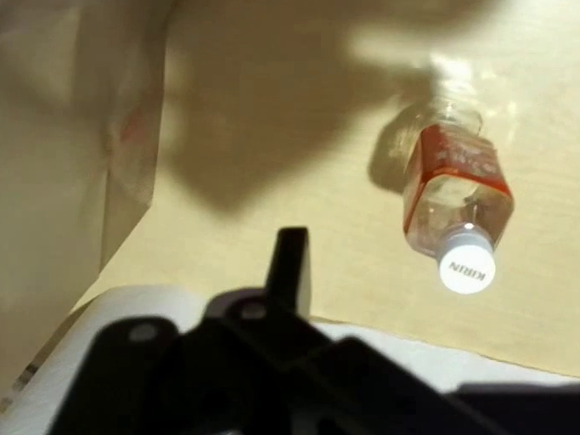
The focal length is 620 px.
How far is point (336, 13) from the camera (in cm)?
48.9
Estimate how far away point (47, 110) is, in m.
0.330
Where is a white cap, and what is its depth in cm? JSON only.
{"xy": [465, 257], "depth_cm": 33.3}
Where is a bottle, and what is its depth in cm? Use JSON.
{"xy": [458, 197], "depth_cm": 37.4}
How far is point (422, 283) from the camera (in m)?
0.593
